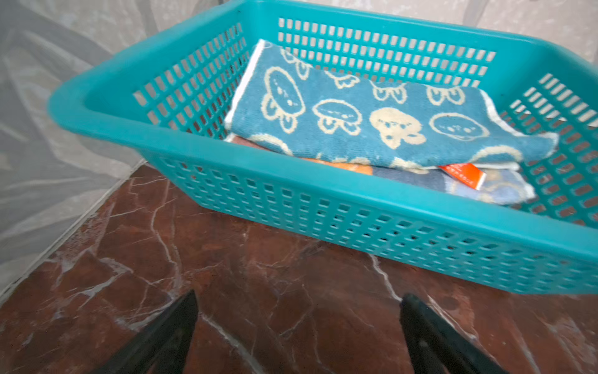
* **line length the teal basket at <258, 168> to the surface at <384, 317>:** 13.7 centimetres
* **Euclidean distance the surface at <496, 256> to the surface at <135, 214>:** 26.1 centimetres
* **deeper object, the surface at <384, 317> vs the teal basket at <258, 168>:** the surface at <384, 317>
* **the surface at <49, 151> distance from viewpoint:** 19.7 centimetres
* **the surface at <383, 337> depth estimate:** 14.1 centimetres
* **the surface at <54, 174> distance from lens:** 20.3 centimetres
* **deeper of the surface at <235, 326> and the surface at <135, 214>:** the surface at <135, 214>
